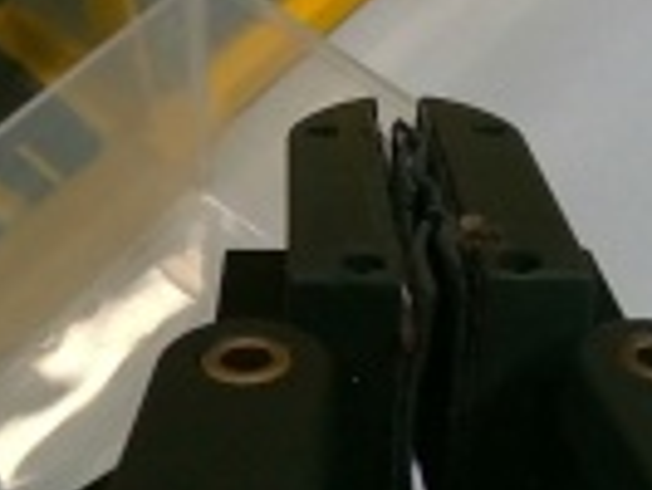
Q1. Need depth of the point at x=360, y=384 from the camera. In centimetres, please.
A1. ~8.2 cm.

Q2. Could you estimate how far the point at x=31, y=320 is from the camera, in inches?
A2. ~10.1 in.

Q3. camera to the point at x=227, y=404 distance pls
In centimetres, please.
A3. ~7.0 cm.

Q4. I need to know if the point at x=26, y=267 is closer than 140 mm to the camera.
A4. Nope.

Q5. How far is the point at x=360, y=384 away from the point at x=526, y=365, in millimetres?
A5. ~12 mm.

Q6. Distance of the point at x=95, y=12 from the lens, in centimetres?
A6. ~24.3 cm.

